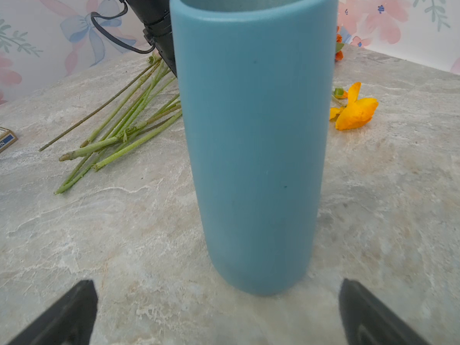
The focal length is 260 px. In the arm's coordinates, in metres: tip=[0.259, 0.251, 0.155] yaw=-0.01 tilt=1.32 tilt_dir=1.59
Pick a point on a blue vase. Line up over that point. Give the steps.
Blue vase: pixel (254, 16)
Going straight down, the gripper lands: below the image
Error right in the image ≈ 0.021 m
Error up in the image ≈ 0.054 m
Image right, in the arm's axes = (cos(yaw), sin(yaw)) = (cos(-0.01), sin(-0.01)) = (1.000, -0.010)
Image up, in the arm's axes = (-sin(yaw), cos(yaw)) = (0.010, 1.000)
Move = error right × image right + error up × image up = 0.021 × (1.000, -0.010) + 0.054 × (0.010, 1.000) = (0.022, 0.054) m
New position = tip + move = (0.259, 0.251) + (0.022, 0.054) = (0.281, 0.305) m
Distance to move = √(0.022² + 0.054²) = 0.058 m
Already lined up (within 0.02 m)? 0.058 ≥ 0.02, so no
